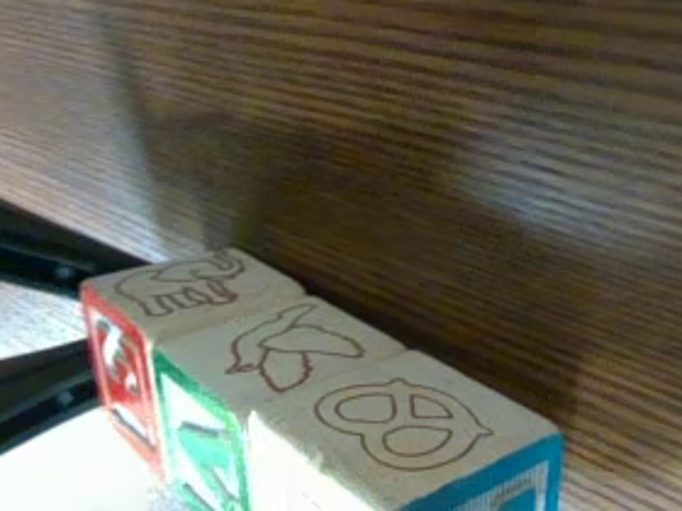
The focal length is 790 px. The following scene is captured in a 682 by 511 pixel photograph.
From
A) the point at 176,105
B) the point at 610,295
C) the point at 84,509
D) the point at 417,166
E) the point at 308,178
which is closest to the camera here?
the point at 610,295

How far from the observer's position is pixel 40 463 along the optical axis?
0.984 feet

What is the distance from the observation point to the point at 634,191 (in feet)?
0.318

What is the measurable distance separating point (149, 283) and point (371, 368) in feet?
0.167

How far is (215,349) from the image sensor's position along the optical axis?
12.6 centimetres

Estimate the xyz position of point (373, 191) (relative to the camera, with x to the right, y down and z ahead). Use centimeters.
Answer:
(0.6, -1.0, 13.2)

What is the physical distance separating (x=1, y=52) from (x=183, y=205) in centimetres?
8.3

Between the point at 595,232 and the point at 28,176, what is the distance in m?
0.178

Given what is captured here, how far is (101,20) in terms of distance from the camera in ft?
0.599

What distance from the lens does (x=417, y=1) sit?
0.116 m

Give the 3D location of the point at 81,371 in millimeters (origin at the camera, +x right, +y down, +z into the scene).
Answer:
(-51, 23, 165)

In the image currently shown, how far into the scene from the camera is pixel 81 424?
0.259 meters

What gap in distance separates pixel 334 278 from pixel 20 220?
61 millimetres

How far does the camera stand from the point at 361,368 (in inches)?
4.64

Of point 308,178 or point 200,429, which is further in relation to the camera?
point 308,178

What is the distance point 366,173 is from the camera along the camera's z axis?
0.133 m

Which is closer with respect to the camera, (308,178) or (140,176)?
(308,178)

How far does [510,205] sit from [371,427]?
0.122 ft

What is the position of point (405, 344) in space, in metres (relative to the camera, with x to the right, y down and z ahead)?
(0.011, 0.015, 0.136)

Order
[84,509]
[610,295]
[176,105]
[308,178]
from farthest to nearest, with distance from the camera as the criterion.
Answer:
1. [84,509]
2. [176,105]
3. [308,178]
4. [610,295]

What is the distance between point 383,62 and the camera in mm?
124

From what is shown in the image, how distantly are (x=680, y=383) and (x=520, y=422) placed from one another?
22 millimetres
